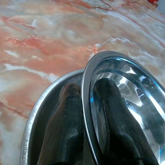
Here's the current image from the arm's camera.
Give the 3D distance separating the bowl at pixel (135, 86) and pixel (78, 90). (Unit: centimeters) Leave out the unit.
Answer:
10.9
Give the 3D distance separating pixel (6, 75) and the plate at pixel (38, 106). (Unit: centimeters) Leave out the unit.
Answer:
7.5
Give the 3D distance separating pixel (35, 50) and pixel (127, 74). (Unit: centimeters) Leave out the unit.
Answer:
14.1
